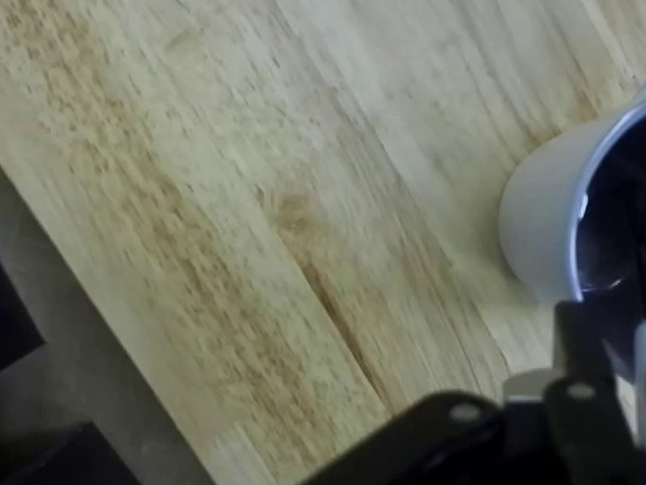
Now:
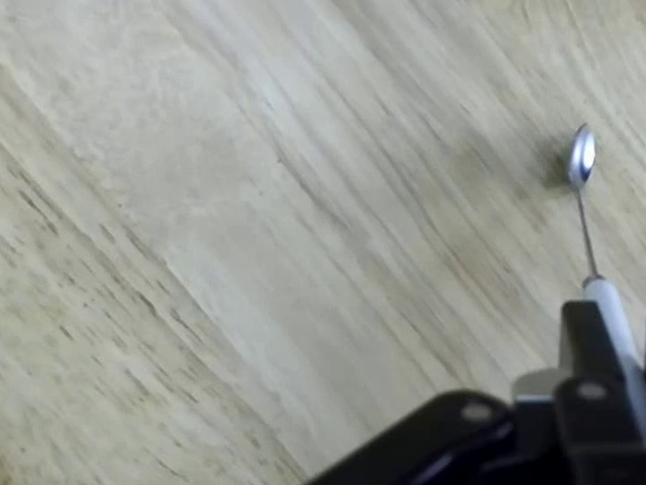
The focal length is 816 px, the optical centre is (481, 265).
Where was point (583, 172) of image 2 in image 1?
out of view
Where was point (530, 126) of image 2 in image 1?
out of view
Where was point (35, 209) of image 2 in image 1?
out of view
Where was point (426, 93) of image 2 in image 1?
out of view
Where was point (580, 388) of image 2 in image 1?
on the gripper
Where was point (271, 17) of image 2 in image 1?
out of view
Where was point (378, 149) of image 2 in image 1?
out of view
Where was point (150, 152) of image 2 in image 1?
out of view
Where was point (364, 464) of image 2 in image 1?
on the gripper
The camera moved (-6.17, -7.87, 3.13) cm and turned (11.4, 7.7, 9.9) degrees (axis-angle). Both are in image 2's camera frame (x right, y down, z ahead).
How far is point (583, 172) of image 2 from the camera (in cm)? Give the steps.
Same point in image 1: out of view, so can't triangulate
Estimated depth ≈ 31.1 cm
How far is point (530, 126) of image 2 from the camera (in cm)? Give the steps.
Same point in image 1: out of view, so can't triangulate
Estimated depth ≈ 30.9 cm
